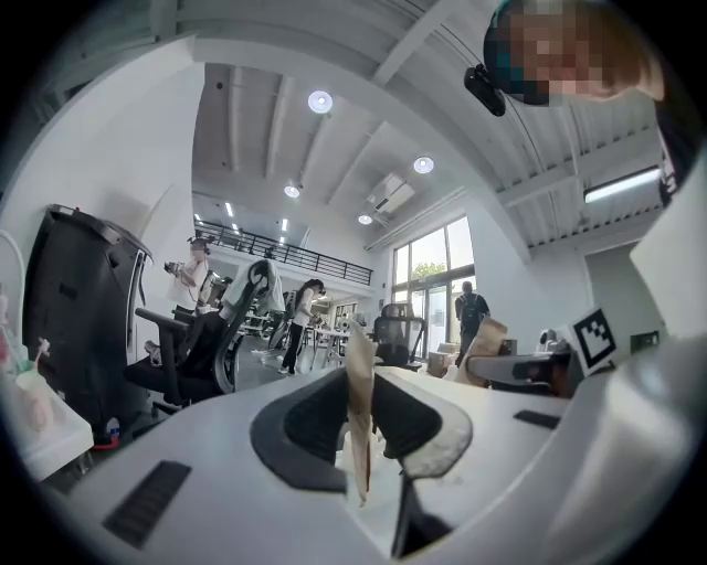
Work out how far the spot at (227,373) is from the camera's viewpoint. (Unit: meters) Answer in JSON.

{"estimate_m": 0.678}

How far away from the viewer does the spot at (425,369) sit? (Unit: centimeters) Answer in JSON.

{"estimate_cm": 372.6}

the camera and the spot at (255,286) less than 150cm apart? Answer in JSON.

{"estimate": true}

